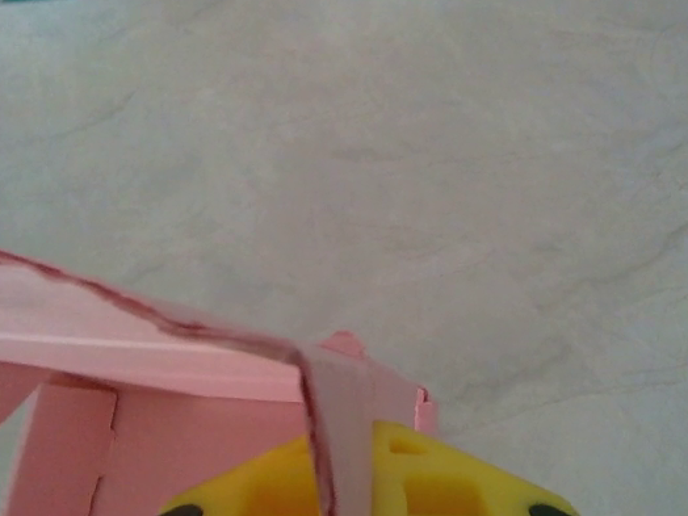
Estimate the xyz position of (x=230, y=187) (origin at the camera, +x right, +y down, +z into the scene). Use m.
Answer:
(-0.067, -0.042, 0.308)

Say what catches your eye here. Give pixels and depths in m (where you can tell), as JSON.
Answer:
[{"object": "paper box", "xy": [139, 359]}, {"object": "slotted panel", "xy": [74, 465], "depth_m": 0.207}]

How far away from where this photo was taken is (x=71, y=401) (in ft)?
0.691

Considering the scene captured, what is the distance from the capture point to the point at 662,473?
0.209 metres

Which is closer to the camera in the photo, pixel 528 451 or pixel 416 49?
pixel 528 451

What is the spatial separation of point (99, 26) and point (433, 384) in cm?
36.7

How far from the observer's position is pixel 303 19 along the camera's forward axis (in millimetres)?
373

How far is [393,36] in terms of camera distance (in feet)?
1.158

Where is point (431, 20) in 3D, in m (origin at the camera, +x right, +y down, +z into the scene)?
(0.061, -0.166, 0.356)

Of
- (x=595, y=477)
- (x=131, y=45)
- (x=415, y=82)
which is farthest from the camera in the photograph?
(x=131, y=45)

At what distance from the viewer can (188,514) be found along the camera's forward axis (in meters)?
0.063

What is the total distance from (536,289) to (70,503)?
22.4 centimetres

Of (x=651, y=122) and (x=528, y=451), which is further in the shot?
(x=651, y=122)

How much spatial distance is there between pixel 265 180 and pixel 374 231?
75 mm

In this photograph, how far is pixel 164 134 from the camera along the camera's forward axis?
0.334 meters

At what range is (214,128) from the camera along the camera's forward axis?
1.090 ft

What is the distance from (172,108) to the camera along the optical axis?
345 mm

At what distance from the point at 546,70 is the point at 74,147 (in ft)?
1.014
